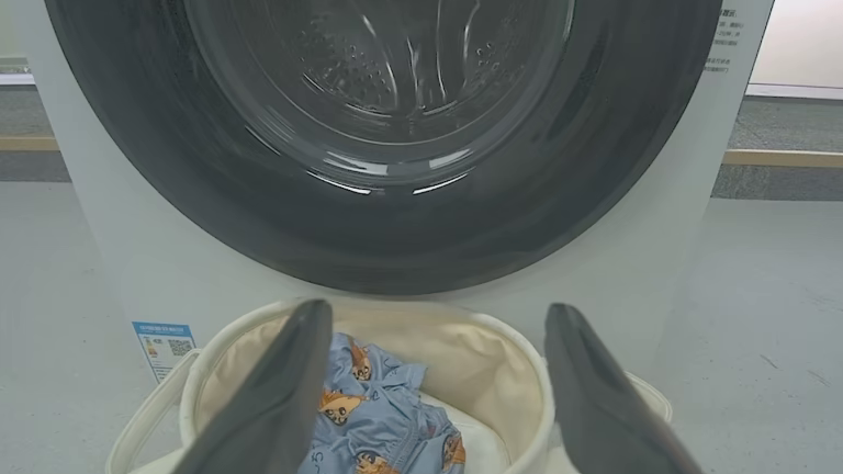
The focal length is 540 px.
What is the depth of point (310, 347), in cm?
9.3
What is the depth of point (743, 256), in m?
1.05
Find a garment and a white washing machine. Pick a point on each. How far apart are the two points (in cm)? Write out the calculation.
Garment: at (384, 464), depth: about 45.4 cm
White washing machine: at (394, 75), depth: about 49.0 cm
Offset in the image plane: about 34.2 cm
Depth offset = 49.0 - 45.4 = 3.6 cm
Total distance = sqrt(offset in the image plane^2 + depth offset^2) = sqrt(34.2^2 + 3.6^2) = 34.4 cm
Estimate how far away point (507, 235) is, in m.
0.48
